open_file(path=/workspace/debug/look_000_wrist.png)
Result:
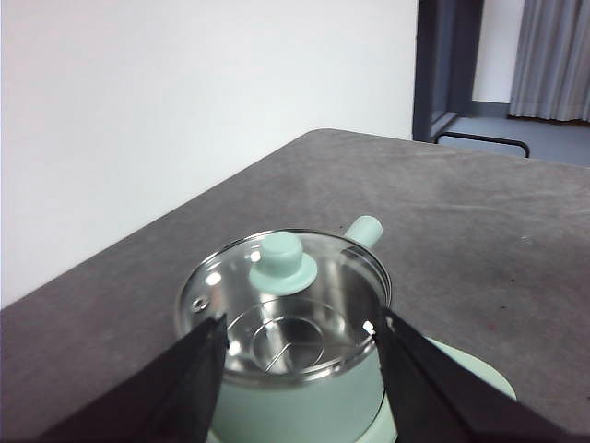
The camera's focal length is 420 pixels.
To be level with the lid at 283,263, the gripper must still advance 0.15 meters.
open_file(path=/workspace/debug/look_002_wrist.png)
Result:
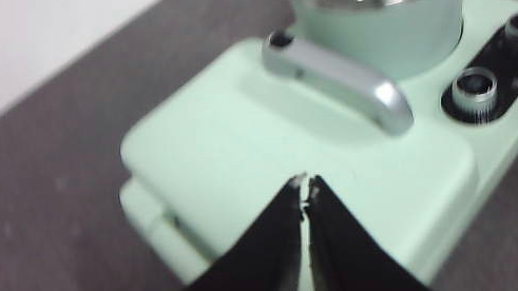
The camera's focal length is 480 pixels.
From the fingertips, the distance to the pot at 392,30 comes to 0.27 meters.
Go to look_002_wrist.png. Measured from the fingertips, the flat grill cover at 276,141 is 0.24 meters away.
